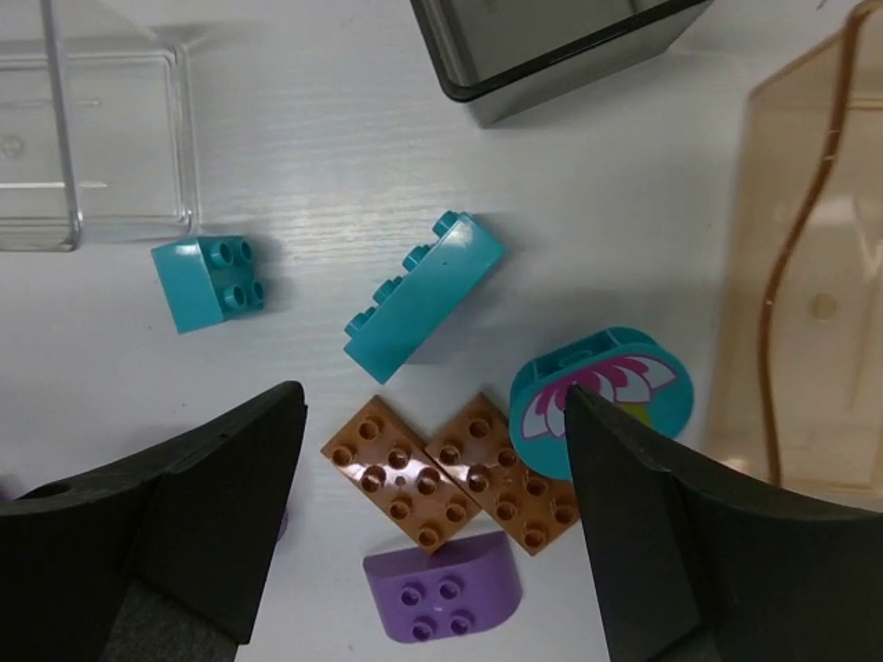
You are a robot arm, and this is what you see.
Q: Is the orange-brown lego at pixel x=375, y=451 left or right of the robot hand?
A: Left.
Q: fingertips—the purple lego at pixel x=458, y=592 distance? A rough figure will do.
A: Around 11 cm.
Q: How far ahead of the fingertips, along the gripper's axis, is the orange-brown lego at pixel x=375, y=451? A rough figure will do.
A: Around 2 cm.
